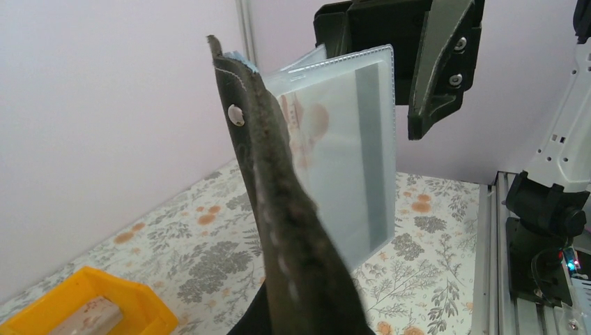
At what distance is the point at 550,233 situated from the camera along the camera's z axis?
1.442 ft

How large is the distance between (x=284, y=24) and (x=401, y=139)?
0.47 metres

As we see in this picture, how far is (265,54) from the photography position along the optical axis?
0.95 metres

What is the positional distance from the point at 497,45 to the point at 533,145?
25.1cm

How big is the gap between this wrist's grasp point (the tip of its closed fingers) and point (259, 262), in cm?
48.9

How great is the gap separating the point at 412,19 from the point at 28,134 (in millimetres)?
640

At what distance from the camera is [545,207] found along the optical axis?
0.42 metres

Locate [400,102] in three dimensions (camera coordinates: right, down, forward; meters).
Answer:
(0.072, -0.044, 0.208)

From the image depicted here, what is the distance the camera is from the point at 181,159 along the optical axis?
0.82m

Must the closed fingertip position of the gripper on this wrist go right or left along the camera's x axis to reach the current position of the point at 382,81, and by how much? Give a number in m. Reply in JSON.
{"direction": "right", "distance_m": 0.032}

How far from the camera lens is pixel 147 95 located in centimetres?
70.2

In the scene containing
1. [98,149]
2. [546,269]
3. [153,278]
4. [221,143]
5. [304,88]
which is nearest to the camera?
[304,88]

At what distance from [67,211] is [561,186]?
838 mm

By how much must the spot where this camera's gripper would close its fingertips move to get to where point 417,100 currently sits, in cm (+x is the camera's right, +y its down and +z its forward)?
(5.2, -6.4, 3.9)

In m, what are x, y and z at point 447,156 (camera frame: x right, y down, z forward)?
(0.403, -0.027, 0.804)

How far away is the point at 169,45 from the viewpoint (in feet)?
2.39

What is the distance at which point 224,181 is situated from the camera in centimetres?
86.3

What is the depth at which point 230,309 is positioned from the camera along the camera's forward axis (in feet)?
1.54

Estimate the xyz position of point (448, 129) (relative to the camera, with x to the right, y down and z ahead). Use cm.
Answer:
(39.2, -9.6, 77.6)

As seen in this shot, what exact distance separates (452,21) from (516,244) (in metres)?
0.50

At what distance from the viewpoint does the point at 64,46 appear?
0.55m

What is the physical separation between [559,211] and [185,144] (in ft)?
2.59

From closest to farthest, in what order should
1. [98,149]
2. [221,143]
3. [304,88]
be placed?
[304,88]
[98,149]
[221,143]

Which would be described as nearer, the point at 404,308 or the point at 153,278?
the point at 404,308

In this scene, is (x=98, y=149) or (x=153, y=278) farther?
(x=98, y=149)

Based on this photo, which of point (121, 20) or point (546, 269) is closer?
point (546, 269)

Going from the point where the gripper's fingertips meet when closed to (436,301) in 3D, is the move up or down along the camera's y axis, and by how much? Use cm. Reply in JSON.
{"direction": "down", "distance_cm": 16.8}
